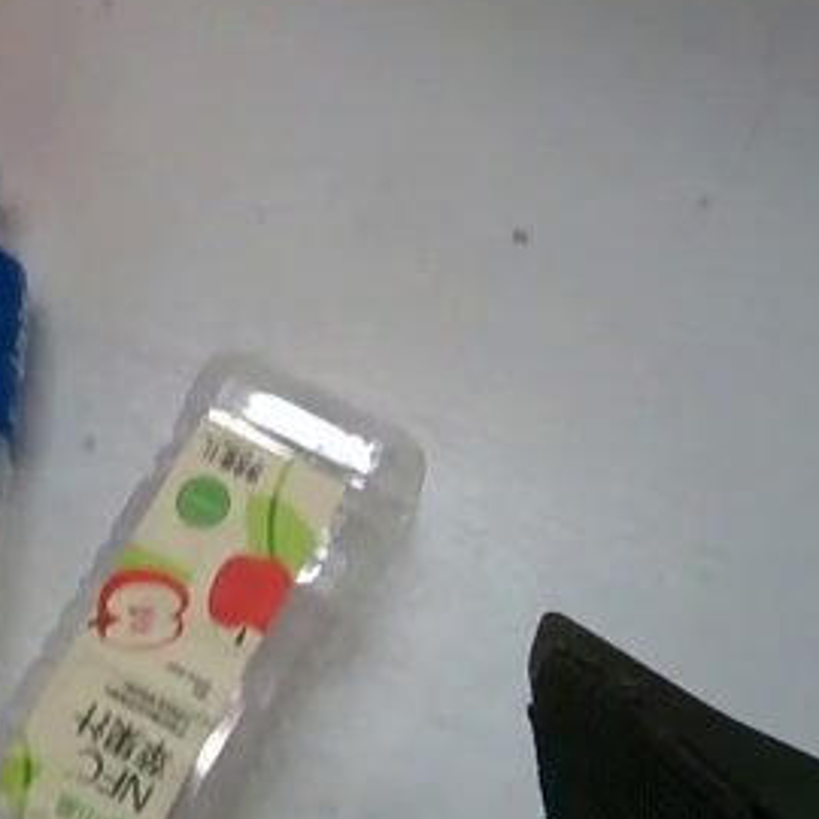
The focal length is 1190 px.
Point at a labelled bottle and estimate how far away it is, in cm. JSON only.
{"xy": [268, 520], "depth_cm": 36.5}
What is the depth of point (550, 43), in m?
0.50
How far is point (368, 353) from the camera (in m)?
0.47
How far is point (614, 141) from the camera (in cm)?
48.7
